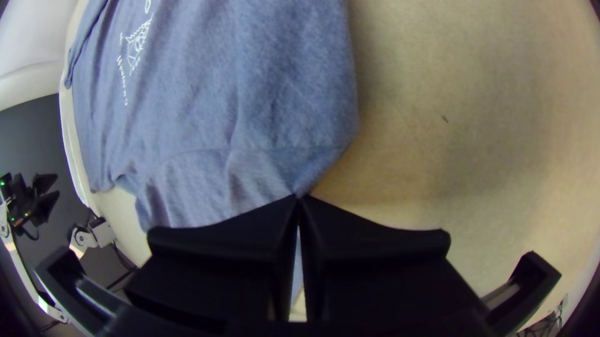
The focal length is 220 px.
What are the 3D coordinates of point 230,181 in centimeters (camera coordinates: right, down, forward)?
(-4.1, 2.3, 12.1)

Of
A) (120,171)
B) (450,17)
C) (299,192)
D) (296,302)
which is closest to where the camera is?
(450,17)

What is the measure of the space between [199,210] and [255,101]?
101 mm

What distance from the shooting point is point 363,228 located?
0.055m

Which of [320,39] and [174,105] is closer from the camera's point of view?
[320,39]

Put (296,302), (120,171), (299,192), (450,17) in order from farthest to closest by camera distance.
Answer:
(120,171) > (296,302) > (299,192) > (450,17)

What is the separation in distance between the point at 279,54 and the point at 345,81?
0.033 metres

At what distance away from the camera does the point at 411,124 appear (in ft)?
0.282

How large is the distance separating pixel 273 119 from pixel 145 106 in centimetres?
12.5

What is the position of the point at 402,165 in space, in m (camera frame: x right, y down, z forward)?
(0.047, 0.010, 0.092)

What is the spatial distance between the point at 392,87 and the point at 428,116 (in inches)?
0.82

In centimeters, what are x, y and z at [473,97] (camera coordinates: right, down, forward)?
(7.8, -2.1, 7.1)

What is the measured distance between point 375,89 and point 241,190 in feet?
0.300

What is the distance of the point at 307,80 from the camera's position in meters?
0.094

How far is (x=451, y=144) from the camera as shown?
81 millimetres

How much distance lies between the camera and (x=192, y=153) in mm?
132

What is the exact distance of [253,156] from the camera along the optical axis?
11.2cm

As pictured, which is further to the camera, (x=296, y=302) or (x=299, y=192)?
(x=296, y=302)

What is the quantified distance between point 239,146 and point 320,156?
0.144 ft

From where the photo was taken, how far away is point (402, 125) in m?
0.088

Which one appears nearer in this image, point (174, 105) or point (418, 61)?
point (418, 61)

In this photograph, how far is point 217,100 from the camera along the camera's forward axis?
0.375ft

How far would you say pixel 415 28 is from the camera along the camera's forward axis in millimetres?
74
